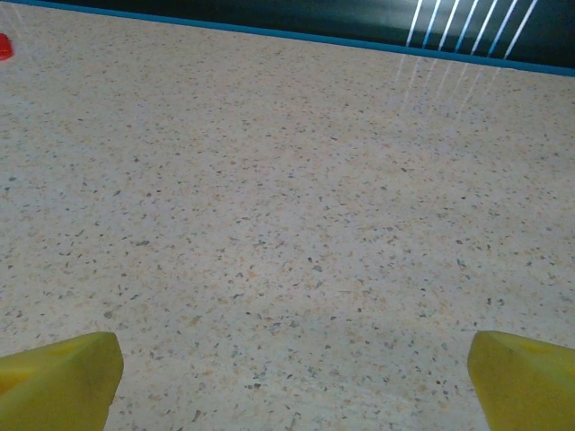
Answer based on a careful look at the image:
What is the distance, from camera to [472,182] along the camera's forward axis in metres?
0.250

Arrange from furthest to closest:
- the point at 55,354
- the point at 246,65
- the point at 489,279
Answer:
1. the point at 246,65
2. the point at 489,279
3. the point at 55,354

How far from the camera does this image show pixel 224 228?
21.3 cm

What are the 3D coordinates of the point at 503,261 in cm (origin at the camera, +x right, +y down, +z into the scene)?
(12.8, 2.5, 20.7)

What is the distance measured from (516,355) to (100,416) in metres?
0.098

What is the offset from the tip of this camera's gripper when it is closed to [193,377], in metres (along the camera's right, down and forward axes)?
(-0.045, 0.037, 0.066)

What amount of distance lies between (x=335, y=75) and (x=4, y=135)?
0.276 meters

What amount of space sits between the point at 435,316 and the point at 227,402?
112 millimetres

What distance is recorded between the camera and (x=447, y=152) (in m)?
0.270

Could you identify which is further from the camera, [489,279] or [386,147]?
[386,147]

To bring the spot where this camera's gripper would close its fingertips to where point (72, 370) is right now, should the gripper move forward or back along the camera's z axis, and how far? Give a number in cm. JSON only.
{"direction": "back", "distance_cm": 1.8}

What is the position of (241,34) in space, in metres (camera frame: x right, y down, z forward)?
(-0.052, -0.201, 0.380)

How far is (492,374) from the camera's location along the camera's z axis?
0.084 meters

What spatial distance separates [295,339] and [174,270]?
76 mm

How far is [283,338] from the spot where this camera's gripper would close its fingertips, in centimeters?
8.3

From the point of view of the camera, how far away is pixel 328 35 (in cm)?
41.5

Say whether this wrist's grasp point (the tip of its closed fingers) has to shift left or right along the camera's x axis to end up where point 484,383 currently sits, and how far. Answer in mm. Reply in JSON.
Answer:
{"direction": "right", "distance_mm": 47}

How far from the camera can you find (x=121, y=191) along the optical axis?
0.747 feet

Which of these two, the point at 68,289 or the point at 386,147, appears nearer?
the point at 68,289

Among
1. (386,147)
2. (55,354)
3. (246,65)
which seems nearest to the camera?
(55,354)

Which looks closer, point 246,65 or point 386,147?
point 386,147

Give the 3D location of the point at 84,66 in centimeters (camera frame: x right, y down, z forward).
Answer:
(-19.0, -14.1, 32.3)

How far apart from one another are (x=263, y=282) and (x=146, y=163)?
0.410 feet

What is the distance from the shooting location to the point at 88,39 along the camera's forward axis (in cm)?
35.8

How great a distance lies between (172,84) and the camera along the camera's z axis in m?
0.311

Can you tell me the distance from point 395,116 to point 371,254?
5.79 inches

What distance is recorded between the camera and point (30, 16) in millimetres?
385
